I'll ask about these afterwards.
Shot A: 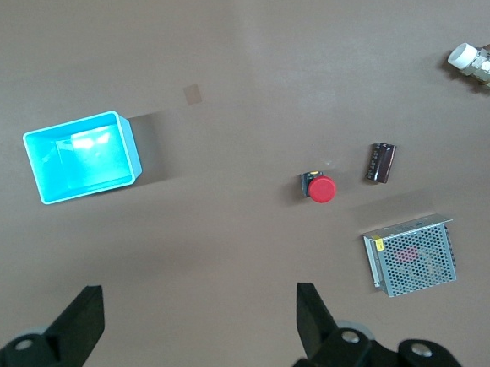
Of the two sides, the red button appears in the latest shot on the right.
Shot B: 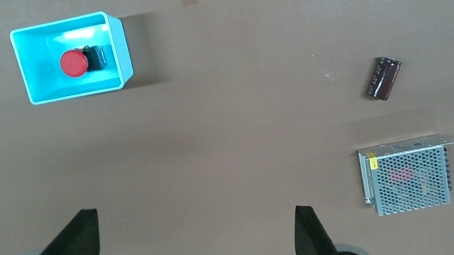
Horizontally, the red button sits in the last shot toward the left.
